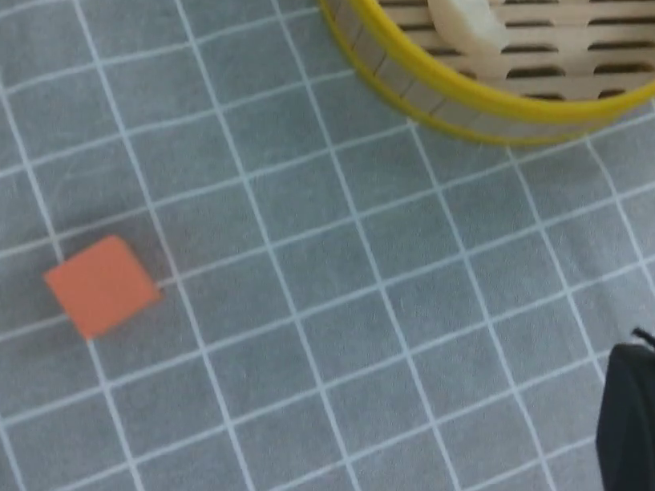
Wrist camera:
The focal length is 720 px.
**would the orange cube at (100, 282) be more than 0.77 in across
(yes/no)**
Yes.

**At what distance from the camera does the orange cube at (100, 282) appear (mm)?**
Around 326 mm.

